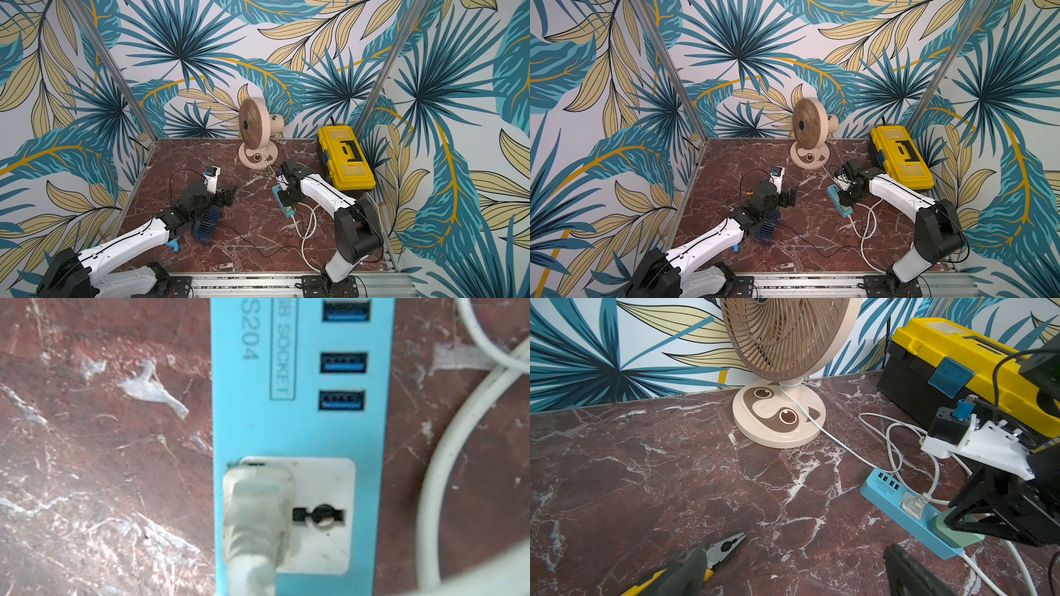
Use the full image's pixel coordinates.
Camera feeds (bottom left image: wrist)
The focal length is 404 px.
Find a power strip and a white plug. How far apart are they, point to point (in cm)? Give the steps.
Power strip: pixel (244, 399), depth ~ 11.4 cm
White plug: pixel (254, 511), depth ~ 11.3 cm
Difference in the image plane ~ 2.9 cm
Depth difference = 11.4 - 11.3 = 0.1 cm
Straight-line distance = sqrt(difference in the image plane**2 + depth difference**2) = sqrt(2.9**2 + 0.1**2) = 2.9 cm
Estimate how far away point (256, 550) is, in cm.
11.1
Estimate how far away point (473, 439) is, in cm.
14.1
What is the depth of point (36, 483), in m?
0.157
